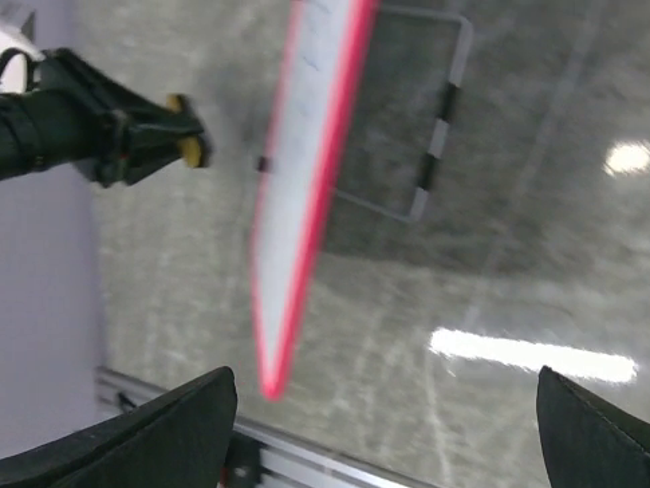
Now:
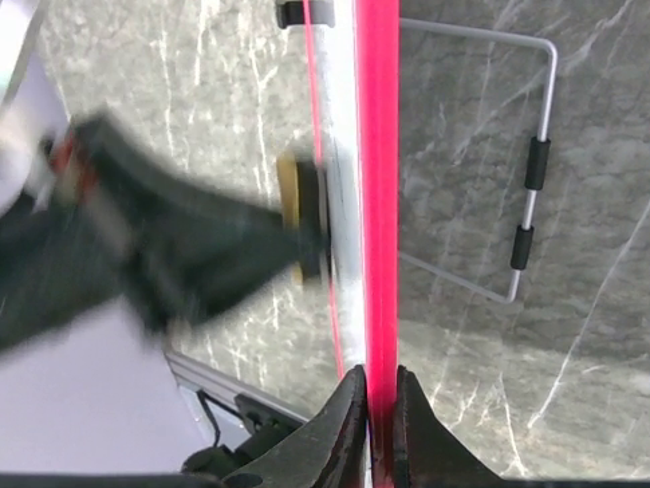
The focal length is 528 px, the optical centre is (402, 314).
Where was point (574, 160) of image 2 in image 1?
[494, 100]
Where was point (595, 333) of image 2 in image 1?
[506, 250]
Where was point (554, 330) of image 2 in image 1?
[476, 256]
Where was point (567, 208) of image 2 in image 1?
[489, 140]
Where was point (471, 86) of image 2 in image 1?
[427, 55]
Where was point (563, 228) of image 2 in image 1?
[485, 158]
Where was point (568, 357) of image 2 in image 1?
[483, 279]
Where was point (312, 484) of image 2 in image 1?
on the gripper
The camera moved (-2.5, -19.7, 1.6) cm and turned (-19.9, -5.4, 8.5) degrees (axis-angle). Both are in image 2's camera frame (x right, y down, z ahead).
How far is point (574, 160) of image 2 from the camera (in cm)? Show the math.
In image 1: (494, 100)
Lens distortion: small
Corrected for the turn = (494, 100) rotated by (19.9, 5.4, -8.5) degrees = (519, -189)
Disparity in y = -189 - 160 = -349 px
Pixels from centre = -189 - 314 = -503 px
Depth = (focal length * move down - pixels from centre * move ahead) / disparity = (528 * (-19.7) - (-503) * 1.6) / (-349) = (-10401.6 - (-804.8)) / (-349) = -9596.8 / (-349) = 27.5 cm
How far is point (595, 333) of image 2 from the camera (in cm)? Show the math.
In image 1: (506, 250)
Lens distortion: small
Corrected for the turn = (506, 250) rotated by (19.9, 5.4, -8.5) degrees = (548, 21)
Disparity in y = 21 - 333 = -312 px
Pixels from centre = 21 - 314 = -293 px
Depth = (focal length * move down - pixels from centre * move ahead) / disparity = (528 * (-19.7) - (-293) * 1.6) / (-312) = (-10401.6 - (-468.8)) / (-312) = -9932.8 / (-312) = 31.8 cm
